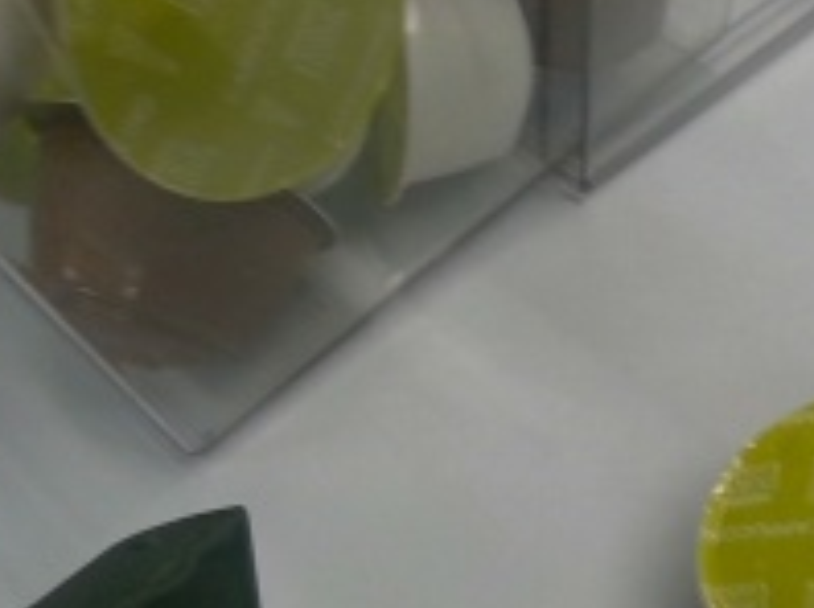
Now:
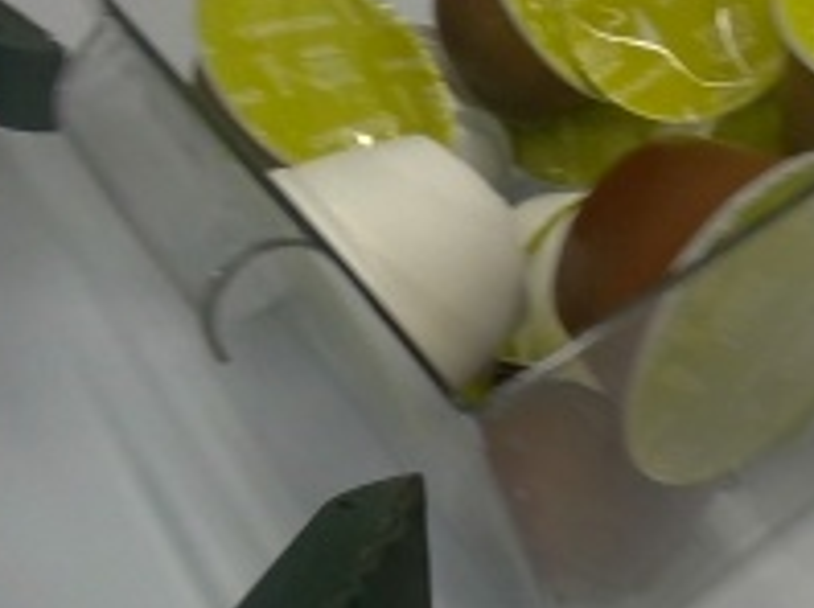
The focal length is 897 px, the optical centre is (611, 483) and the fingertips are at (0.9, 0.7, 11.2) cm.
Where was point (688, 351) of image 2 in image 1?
[131, 12]
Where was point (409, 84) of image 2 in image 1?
out of view
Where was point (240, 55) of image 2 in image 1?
out of view
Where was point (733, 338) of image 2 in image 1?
[192, 5]
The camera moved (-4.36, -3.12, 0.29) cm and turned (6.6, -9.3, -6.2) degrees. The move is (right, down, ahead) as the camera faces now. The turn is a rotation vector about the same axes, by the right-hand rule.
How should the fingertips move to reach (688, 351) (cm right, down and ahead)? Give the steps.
In image 1: (131, 12)
Lens distortion: small
With the camera's turn undone = (131, 12) rotated by (-6.6, 9.3, 6.2) degrees = (365, 126)
Parallax in x = 365 - 688 = -323 px
Pixels from centre = 365 - 611 = -246 px
Depth = (focal length · move right - pixels from centre · move ahead) / parallax = (897 · (-4.36) - (-246) · 0.29) / (-323) = (-3910.92 - (-71.34)) / (-323) = -3839.58 / (-323) = 11.9 cm
Right of the camera = (x - centre x) · depth / focal length = (688 - 611) · 11.9 / 897 = 1.0 cm
Down from the camera = (y - centre y) · depth / focal length = (351 - 483) · 11.9 / 897 = -1.8 cm
From the fingertips = (right, down, depth) - fingertips = (1.0, -1.8, 11.9) - (0.9, 0.7, 11.2) = (0.1, -2.5, 0.7) cm
Is that point where the fingertips would close? no
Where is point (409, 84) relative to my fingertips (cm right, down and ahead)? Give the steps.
In image 1: out of view, so can't triangulate
Depth by eye ≈ 18.2 cm
Right of the camera = (x - centre x) · depth / focal length = (409 - 611) · 18.2 / 897 = -4.1 cm
Down from the camera = (y - centre y) · depth / focal length = (84 - 483) · 18.2 / 897 = -8.1 cm
From the fingertips = (right, down, depth) - fingertips = (-4.1, -8.1, 18.2) - (0.9, 0.7, 11.2) = (-5.0, -8.8, 7.0) cm
Is that point where the fingertips would close? no
